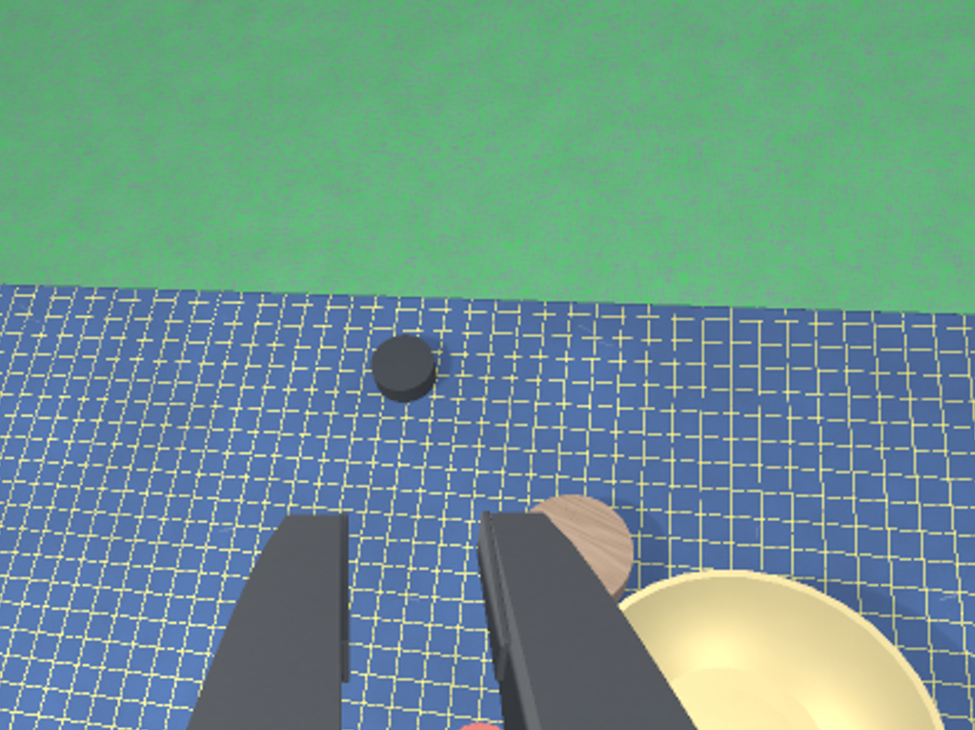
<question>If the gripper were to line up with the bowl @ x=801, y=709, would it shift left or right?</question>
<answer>right</answer>
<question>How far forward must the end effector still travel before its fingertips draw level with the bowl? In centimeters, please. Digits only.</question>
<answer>12.3</answer>
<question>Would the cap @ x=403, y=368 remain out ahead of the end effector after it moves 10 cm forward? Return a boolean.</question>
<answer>True</answer>
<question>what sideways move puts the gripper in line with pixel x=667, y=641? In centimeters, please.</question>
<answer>right 12.6</answer>
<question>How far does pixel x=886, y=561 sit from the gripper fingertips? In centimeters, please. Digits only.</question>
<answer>35.5</answer>
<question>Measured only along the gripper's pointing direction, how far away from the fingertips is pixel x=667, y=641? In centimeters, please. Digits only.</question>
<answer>14.9</answer>
